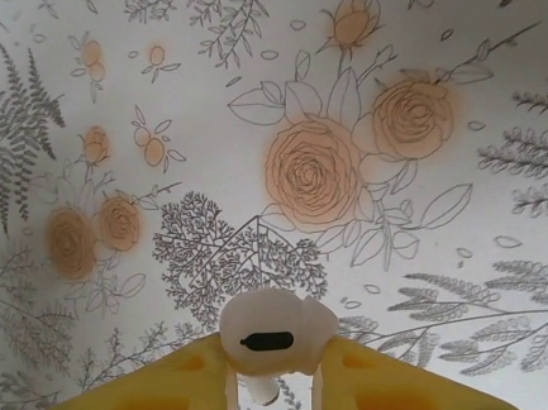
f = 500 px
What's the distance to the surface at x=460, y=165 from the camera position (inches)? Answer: It's about 6.1 in away.
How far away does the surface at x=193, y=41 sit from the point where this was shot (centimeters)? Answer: 20.2 cm from the camera.
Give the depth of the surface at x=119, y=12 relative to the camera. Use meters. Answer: Its depth is about 0.220 m.
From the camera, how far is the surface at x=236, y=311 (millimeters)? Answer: Roughly 83 mm.
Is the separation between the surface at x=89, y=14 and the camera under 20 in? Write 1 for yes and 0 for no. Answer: 1
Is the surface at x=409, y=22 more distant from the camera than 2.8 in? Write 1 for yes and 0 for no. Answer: 1
